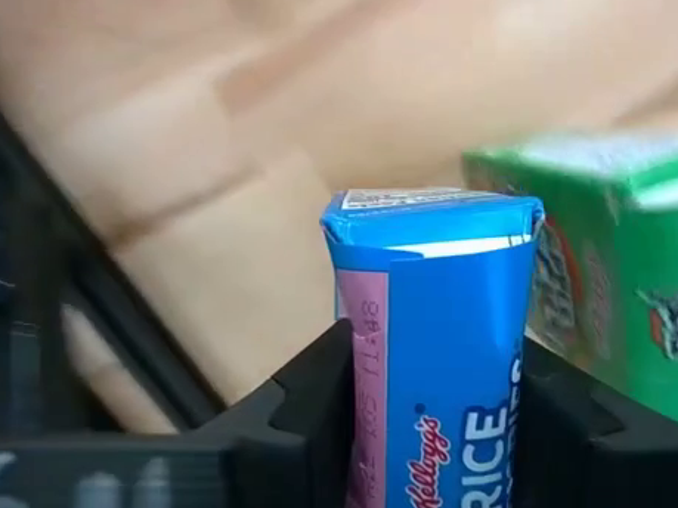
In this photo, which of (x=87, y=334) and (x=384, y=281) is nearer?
(x=384, y=281)

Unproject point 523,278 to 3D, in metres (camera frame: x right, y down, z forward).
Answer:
(0.028, 0.004, 0.069)

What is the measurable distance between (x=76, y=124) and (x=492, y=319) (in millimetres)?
214

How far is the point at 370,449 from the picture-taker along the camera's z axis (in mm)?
77

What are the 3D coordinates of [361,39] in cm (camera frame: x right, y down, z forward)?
(1.0, -9.5, 21.3)

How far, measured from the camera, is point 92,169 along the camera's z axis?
0.225 m

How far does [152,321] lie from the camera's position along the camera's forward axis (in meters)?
0.241

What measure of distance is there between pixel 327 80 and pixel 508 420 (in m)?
0.181

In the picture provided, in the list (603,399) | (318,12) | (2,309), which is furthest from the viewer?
(318,12)

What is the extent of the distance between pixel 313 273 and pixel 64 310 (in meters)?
0.107

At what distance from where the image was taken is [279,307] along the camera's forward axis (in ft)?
0.811

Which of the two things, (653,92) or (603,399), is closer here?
(603,399)

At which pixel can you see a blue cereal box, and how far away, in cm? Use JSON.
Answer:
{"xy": [436, 361], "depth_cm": 7.0}

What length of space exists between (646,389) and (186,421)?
20.6 cm

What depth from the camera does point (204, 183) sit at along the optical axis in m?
0.228

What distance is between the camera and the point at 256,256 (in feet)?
0.784

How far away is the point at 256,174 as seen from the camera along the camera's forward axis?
0.748ft

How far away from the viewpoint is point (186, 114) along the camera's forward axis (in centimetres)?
22.0
